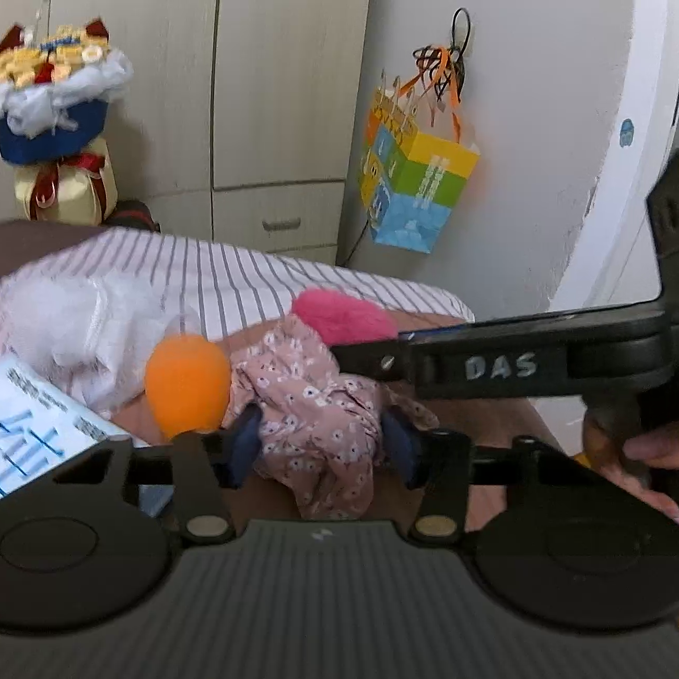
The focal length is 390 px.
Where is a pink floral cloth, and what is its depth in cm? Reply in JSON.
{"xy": [322, 432], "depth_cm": 12.0}
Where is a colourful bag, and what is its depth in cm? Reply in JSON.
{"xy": [420, 156], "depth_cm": 49.6}
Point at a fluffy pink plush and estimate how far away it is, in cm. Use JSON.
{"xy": [342, 319], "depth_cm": 18.6}
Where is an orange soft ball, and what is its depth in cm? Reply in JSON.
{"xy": [188, 371], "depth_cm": 14.8}
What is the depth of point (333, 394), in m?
0.13
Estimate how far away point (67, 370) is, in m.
0.15
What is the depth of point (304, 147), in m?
0.85
